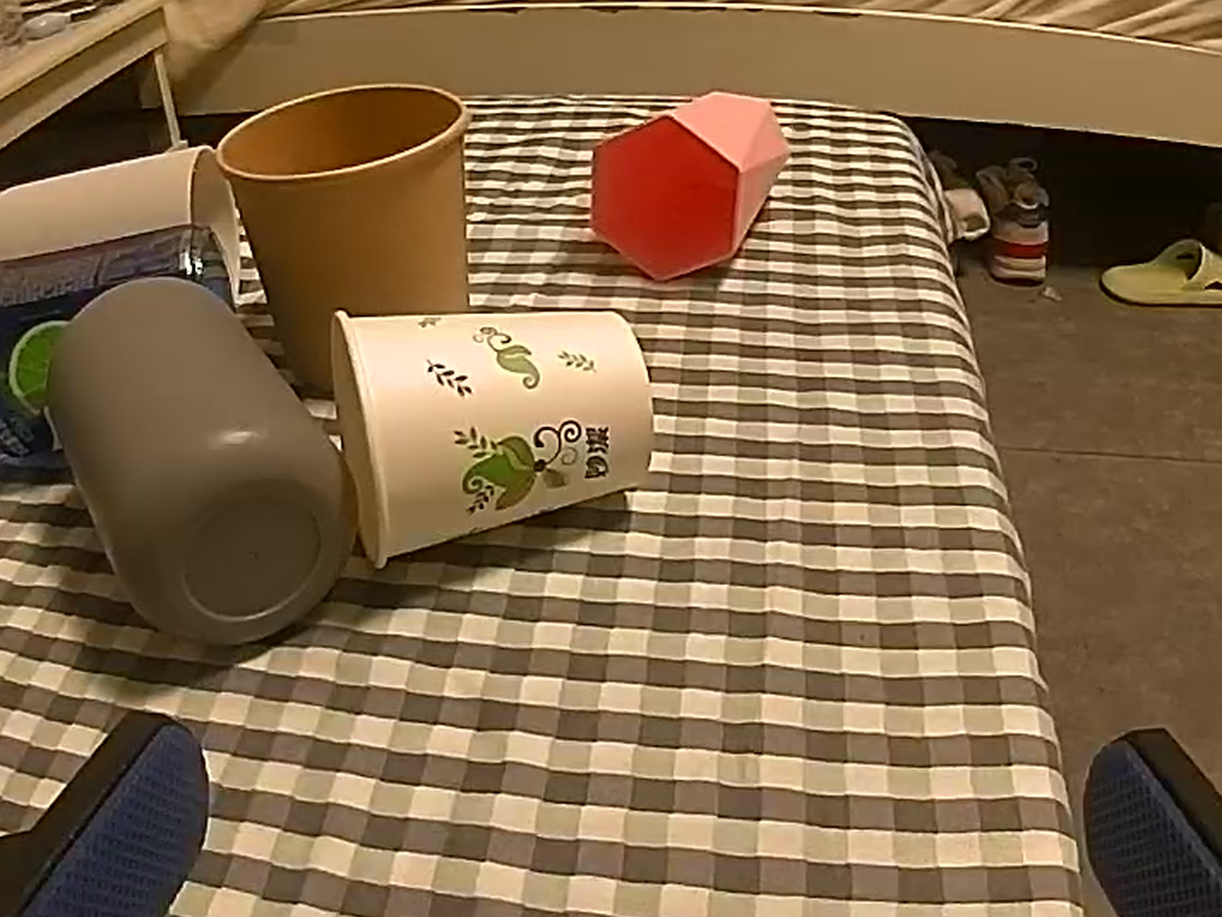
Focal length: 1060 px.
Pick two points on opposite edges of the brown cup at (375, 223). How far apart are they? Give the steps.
True span ~ 7.4 cm
Edge pixels: (256, 265), (463, 193)
Apparent span = sqrt((463 - 256)**2 + (265 - 193)**2) = 219 px
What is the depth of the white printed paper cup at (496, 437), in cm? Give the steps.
True span ~ 5.7 cm
Edge pixels: (485, 312), (505, 523)
Apparent span = sqrt((505 - 485)**2 + (523 - 312)**2) = 212 px
Distance = focal length * true span / apparent span = 1060 * 5.7 / 212 = 28.5 cm
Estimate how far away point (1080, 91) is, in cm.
122.6
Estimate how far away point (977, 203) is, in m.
1.410
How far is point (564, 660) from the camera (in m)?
0.266
